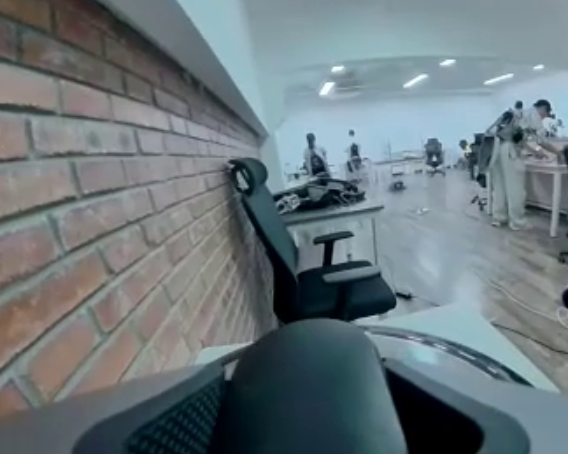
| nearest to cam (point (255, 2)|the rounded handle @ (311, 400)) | The rounded handle @ (311, 400). |
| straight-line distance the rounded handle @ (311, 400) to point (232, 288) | 0.85 m. |
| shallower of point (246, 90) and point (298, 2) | Point (246, 90). |
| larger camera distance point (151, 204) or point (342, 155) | Point (342, 155). |
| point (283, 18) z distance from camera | 2.37 m. |
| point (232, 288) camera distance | 0.90 m. |
